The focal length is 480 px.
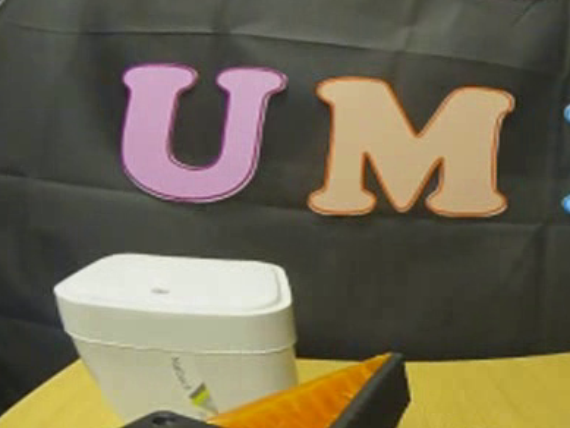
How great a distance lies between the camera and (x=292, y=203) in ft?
2.643

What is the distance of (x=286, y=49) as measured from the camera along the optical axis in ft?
2.594

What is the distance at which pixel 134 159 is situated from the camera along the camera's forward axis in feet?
2.742

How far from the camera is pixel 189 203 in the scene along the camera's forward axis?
2.720 ft

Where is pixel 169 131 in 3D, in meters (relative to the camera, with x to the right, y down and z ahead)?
(-0.223, -0.155, 0.824)

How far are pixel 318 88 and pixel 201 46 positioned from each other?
25.1 centimetres

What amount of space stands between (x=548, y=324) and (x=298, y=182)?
1.842 ft

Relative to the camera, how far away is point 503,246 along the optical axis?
76.6 centimetres

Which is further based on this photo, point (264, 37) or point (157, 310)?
point (264, 37)

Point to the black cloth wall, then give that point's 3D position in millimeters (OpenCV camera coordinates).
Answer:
(406, 268), at (211, 111, 793)

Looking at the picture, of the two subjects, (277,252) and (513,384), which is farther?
(277,252)

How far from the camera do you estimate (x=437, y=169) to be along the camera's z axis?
0.766m

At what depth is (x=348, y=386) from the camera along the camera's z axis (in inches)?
5.18

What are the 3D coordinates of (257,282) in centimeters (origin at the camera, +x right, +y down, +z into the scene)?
(-3.1, 7.3, 45.1)

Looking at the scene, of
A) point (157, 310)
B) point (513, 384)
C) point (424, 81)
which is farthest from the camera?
point (424, 81)

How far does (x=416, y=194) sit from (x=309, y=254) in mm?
223

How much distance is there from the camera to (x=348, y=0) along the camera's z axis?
2.565 feet

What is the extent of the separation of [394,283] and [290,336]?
468 millimetres
